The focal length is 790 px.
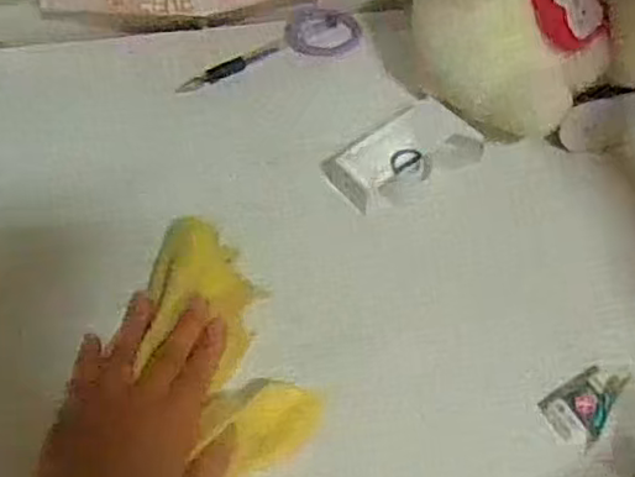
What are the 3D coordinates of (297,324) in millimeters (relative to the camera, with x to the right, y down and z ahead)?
(-12, 52, 479)

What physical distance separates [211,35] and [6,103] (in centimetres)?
15.1

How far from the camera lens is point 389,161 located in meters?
0.52

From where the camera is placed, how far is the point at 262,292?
1.613ft

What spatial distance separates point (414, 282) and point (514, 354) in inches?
2.92

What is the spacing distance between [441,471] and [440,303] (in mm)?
102

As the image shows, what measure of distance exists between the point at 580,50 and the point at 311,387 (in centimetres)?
27.4

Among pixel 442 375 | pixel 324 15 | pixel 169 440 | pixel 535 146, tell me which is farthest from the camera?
pixel 324 15

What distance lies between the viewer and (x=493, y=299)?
490 mm

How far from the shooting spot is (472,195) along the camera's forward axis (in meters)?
0.52

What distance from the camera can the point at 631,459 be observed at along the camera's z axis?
16.79 inches

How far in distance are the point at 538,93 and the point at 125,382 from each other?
32.3cm

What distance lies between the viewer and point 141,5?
0.56m

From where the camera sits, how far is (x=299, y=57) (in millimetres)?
605

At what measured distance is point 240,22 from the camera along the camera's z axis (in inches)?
23.66

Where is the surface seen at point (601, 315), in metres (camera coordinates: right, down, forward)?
(0.174, 0.047, 0.484)

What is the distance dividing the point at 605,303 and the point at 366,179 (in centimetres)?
16.9

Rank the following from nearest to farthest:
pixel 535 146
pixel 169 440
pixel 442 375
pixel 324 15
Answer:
1. pixel 169 440
2. pixel 442 375
3. pixel 535 146
4. pixel 324 15

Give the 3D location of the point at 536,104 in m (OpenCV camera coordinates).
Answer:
(0.148, -0.091, 0.532)

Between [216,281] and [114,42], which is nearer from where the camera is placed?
[216,281]

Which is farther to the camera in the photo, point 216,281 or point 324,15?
point 324,15

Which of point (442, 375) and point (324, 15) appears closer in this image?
point (442, 375)

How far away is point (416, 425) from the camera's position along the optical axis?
0.45m
